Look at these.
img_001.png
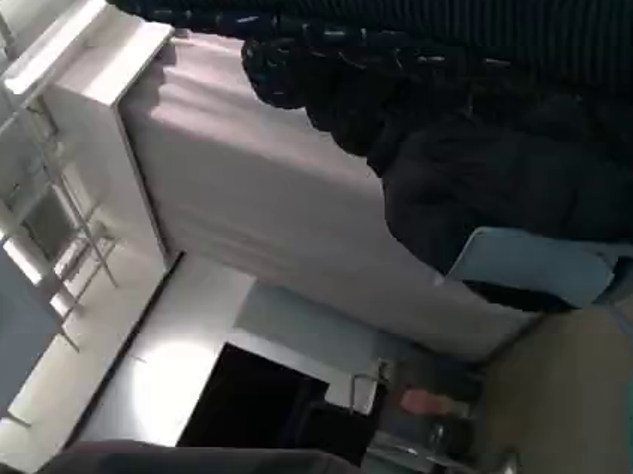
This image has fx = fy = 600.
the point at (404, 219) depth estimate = 1041 mm.
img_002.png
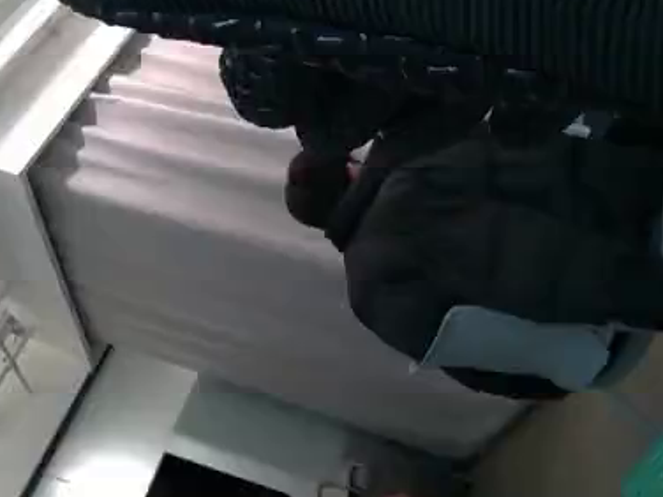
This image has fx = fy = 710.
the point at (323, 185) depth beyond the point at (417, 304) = 274 mm.
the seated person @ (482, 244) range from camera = 1160 mm.
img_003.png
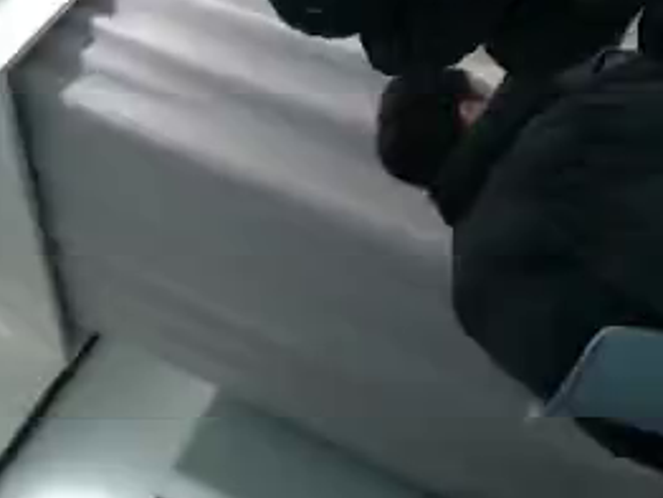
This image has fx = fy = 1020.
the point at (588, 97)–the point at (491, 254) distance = 203 mm.
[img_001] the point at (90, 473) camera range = 721 mm.
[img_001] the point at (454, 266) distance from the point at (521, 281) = 122 mm.
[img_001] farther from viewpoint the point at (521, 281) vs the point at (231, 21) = The point at (521, 281).
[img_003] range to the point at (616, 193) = 1010 mm.
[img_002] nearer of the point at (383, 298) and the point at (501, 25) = The point at (501, 25).
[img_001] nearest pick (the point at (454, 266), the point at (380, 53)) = The point at (380, 53).
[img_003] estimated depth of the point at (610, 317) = 989 mm.
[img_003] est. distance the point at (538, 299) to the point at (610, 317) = 78 mm.
